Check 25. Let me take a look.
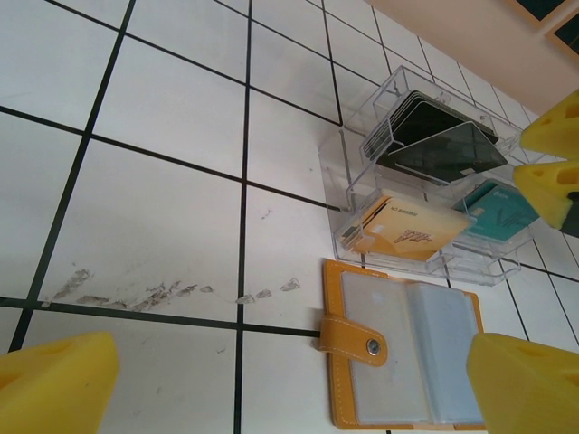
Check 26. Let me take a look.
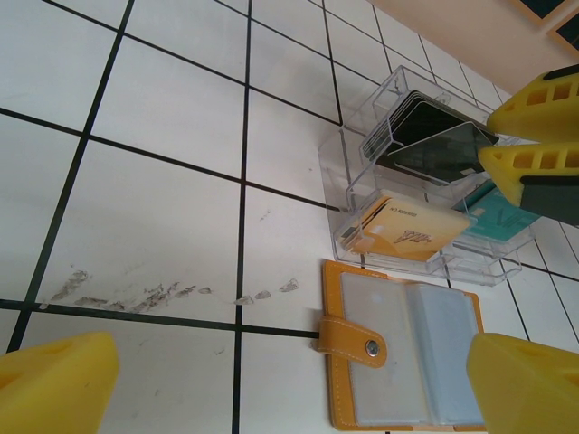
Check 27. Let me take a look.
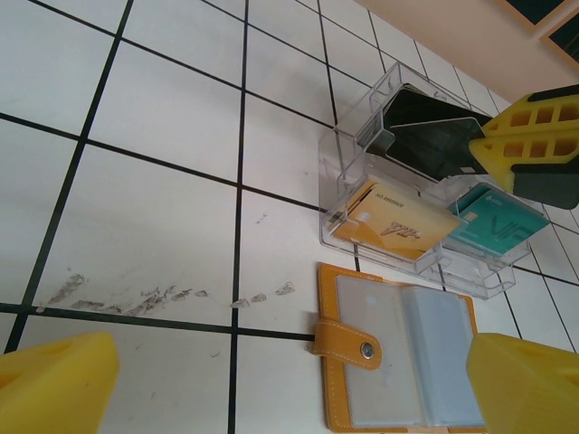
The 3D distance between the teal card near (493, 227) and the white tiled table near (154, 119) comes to 28.7 cm.
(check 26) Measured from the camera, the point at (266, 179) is 26.0 cm away.
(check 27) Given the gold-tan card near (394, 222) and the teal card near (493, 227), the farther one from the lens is the teal card.
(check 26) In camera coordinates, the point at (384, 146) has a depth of 23.5 cm.
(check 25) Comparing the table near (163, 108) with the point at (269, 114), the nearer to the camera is the table near (163, 108).
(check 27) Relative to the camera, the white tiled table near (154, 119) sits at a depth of 24.0 cm.
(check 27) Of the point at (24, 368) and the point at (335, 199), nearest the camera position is the point at (24, 368).
